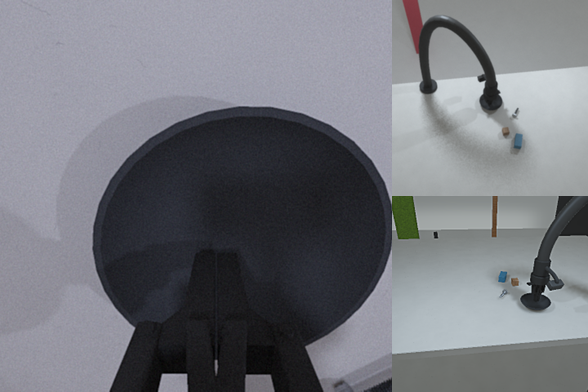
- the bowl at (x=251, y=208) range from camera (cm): 11.9
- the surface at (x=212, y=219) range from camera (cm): 12.2
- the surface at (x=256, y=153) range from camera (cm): 10.6
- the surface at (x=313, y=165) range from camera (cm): 10.4
